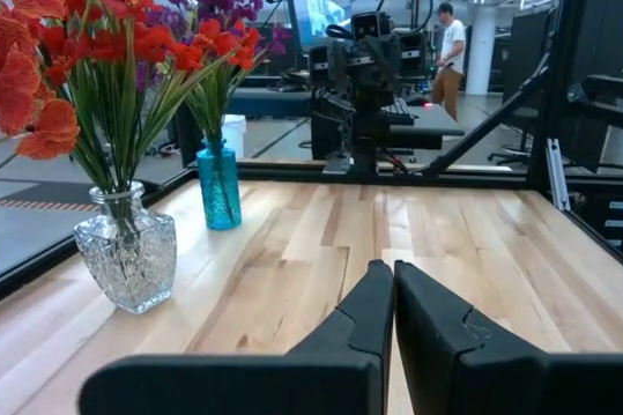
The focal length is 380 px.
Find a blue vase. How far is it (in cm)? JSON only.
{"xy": [219, 171], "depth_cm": 54.2}
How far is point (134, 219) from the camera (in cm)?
36.0
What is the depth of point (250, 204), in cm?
66.5
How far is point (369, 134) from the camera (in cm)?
73.9
